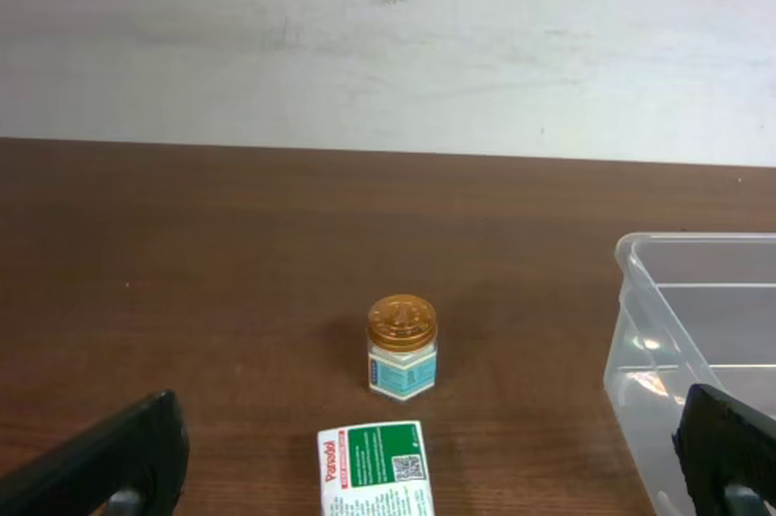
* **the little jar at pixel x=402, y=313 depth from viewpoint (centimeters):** 29
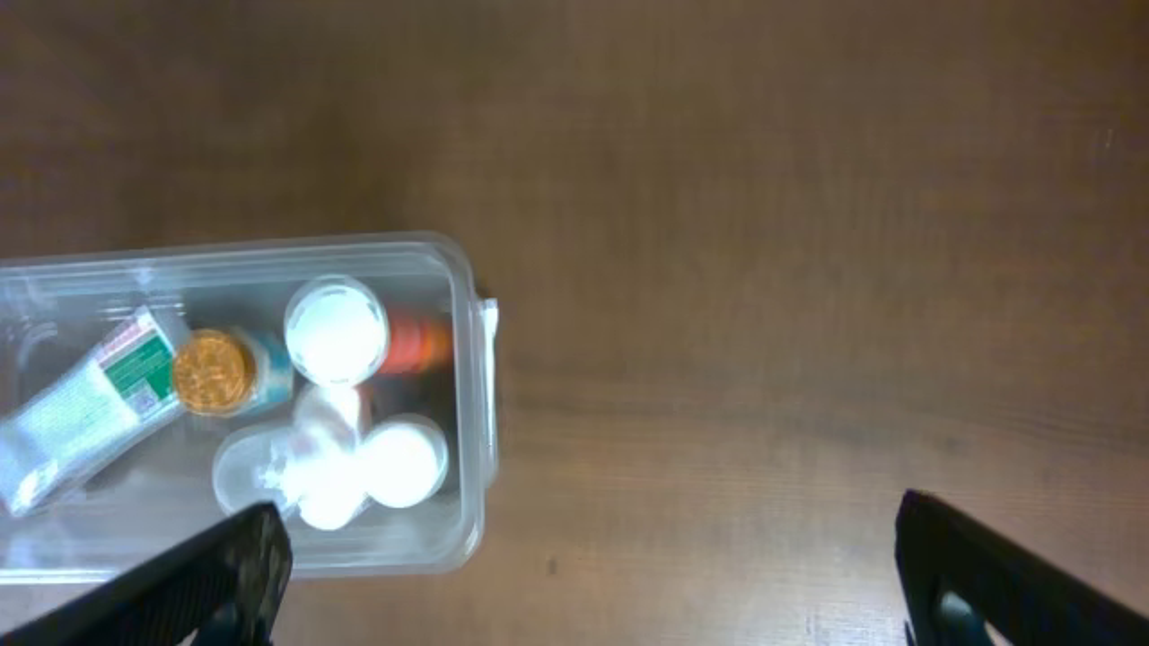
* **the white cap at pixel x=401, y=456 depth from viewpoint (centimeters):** 22
